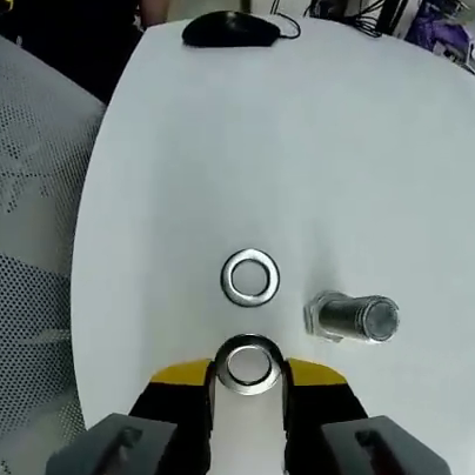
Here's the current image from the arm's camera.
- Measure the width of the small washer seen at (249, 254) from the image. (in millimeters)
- 36mm or so.
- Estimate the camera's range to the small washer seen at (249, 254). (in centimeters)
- About 15.9cm.
